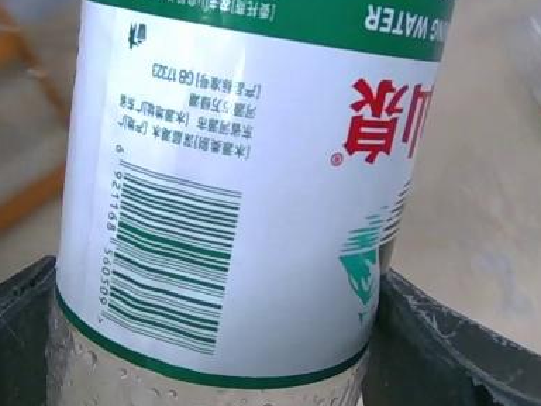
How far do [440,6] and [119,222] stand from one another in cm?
6.1

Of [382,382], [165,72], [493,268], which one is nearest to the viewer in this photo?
[165,72]

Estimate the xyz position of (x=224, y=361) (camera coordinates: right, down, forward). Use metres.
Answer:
(-0.008, 0.026, 0.100)

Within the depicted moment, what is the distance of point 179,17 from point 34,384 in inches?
2.96

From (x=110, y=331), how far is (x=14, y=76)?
1.744 feet

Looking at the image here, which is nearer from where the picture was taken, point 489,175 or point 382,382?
point 382,382

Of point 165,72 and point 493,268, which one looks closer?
point 165,72

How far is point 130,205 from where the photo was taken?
0.310ft

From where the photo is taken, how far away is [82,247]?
10.3 cm

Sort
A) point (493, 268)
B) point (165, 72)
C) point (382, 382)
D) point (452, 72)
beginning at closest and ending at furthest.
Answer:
1. point (165, 72)
2. point (382, 382)
3. point (493, 268)
4. point (452, 72)

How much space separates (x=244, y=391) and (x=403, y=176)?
45mm

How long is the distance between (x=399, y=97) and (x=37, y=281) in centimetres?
7.7

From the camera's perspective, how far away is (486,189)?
1.788ft

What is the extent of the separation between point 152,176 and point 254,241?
0.060 feet

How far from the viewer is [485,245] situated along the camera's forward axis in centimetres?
52.9

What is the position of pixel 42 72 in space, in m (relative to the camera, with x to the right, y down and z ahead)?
(-0.200, -0.115, 0.518)

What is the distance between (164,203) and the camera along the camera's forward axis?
0.093 meters

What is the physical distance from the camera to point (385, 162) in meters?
0.098

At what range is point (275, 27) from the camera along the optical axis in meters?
0.083

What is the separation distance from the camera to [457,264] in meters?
0.523

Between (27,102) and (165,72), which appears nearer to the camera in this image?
(165,72)

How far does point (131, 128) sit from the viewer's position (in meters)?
0.091

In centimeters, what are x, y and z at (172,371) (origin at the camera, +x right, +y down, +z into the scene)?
(-1.6, 2.8, 10.1)
